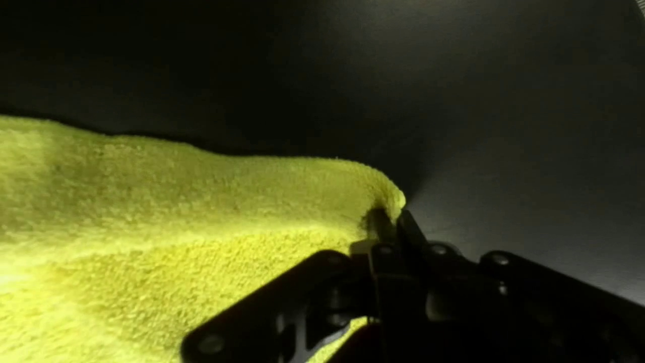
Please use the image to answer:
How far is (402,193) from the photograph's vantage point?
166 mm

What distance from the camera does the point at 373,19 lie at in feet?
0.502

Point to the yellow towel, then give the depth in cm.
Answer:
(176,212), 14.7 cm

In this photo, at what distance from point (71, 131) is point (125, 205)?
0.038 meters

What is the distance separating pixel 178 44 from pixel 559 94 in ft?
0.550

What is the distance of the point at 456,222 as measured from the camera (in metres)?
0.179

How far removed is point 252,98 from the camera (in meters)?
0.155

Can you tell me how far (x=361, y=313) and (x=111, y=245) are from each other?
3.94 inches

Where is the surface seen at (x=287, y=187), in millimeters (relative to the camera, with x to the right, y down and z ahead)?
(-16, 2, 157)

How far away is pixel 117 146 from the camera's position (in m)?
0.148

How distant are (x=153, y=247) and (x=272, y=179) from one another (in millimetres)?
56

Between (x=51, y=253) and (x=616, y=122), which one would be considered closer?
(x=51, y=253)

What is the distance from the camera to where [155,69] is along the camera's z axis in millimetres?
149

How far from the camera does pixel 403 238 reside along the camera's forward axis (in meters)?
0.150

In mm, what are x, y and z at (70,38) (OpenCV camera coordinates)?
(-98, -56, 143)

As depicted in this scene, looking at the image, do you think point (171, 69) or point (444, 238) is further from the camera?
point (444, 238)

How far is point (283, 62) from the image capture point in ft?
0.503
